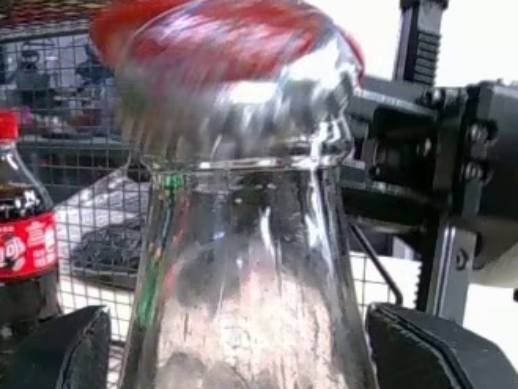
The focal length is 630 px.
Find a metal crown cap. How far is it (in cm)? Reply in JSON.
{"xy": [238, 77], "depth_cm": 7.9}
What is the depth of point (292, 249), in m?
0.086
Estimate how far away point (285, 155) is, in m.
0.083
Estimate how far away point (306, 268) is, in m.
0.086
